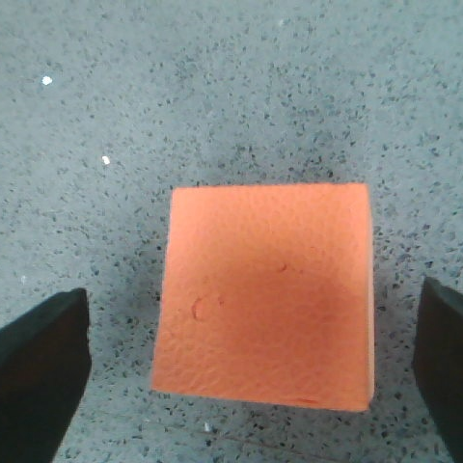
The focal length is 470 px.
The estimated width of the orange cube at (266, 320) is 5.9 centimeters.
The distance between the lens and the orange cube at (266, 320) is 12.7 centimeters.
